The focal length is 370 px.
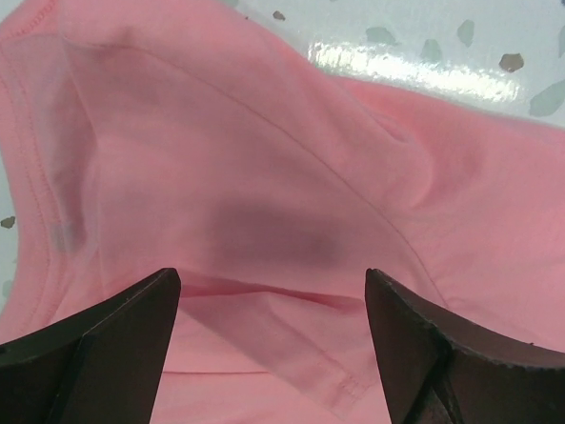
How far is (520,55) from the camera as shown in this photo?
15.7 cm

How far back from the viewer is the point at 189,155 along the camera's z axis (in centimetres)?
17.4

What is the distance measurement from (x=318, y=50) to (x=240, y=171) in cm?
6.4

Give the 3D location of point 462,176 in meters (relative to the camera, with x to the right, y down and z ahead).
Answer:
(0.085, -0.017, 0.173)

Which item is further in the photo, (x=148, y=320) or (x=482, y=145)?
(x=482, y=145)

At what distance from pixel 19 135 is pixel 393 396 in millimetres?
190

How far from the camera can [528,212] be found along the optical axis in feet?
0.58

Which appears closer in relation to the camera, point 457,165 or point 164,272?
point 164,272

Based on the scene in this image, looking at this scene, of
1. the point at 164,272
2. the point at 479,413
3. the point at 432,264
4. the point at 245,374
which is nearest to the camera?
the point at 479,413

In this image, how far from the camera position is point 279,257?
0.617 ft

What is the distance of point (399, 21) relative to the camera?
15.4cm

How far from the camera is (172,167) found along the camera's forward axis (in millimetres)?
175

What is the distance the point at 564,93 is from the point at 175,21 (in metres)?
0.17

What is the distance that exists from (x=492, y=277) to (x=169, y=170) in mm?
172

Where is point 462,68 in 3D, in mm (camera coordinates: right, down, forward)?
(79, -63, 159)

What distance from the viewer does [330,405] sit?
0.22m

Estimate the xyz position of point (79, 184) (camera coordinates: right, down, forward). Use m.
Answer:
(-0.097, -0.013, 0.179)

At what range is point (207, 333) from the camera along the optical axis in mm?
203

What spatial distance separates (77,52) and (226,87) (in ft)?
0.21

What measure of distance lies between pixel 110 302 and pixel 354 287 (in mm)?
123

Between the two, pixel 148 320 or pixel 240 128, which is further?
pixel 240 128

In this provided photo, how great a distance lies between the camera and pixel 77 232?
0.18 m

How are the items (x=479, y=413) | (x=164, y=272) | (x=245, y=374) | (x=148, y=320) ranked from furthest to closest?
1. (x=245, y=374)
2. (x=164, y=272)
3. (x=148, y=320)
4. (x=479, y=413)
